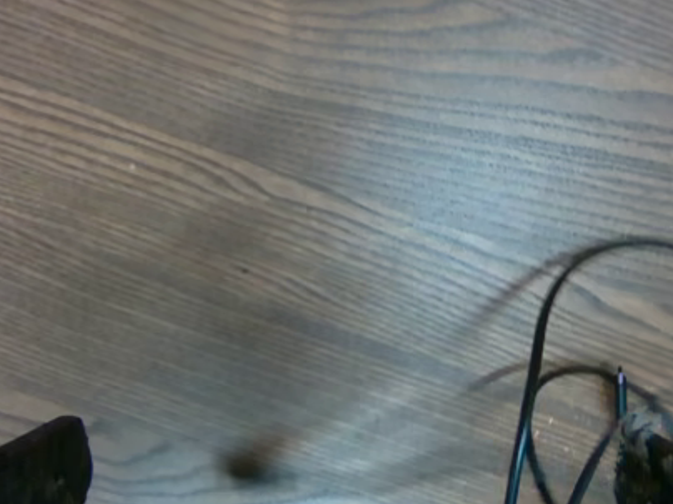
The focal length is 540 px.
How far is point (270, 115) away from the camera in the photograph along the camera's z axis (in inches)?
11.61

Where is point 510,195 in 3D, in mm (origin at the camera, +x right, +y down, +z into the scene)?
(97, -31, 296)

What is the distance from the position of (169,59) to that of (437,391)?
23.4cm

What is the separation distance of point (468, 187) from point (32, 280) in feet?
0.802

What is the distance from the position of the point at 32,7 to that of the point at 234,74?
0.111 metres

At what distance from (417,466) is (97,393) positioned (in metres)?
0.185

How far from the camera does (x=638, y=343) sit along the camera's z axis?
30.1 cm

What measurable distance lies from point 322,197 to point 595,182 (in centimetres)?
15.2

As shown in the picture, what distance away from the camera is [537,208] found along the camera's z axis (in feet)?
0.973

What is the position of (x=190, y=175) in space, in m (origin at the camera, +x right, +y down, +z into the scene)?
(-0.078, -0.041, 0.297)

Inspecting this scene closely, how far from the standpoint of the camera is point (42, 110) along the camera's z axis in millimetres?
296

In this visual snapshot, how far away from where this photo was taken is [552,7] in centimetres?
29.0

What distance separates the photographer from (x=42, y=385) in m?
0.306

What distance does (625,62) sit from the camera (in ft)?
0.955

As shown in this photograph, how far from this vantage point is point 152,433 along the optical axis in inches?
12.07

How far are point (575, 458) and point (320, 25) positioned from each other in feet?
0.928

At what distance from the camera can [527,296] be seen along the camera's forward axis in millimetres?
299

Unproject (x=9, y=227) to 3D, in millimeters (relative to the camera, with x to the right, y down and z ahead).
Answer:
(-177, -13, 300)
